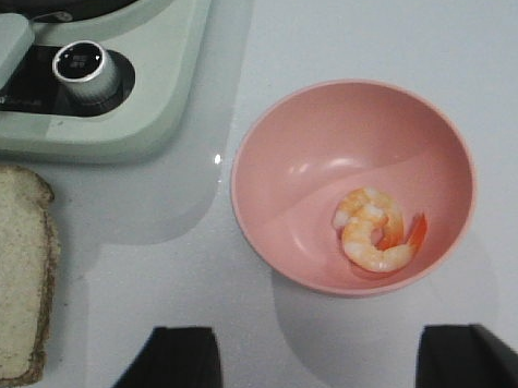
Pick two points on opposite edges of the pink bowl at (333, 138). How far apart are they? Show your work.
Real size ≈ 13.3 cm
Opposite edges: (273, 106), (433, 267)
Size in pixels = √((433 − 273)² + (267 − 106)²) = 227 px
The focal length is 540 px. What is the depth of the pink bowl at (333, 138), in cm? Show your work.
Depth = focal length × real size ÷ size in pixels = 540 × 13.3 ÷ 227 = 31.6 cm
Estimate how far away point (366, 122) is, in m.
0.342
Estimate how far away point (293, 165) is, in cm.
34.7
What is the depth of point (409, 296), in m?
0.330
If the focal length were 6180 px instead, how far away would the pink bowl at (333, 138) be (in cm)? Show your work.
Depth = focal length × real size ÷ size in pixels = 6180 × 13.3 ÷ 227 = 362.1 cm
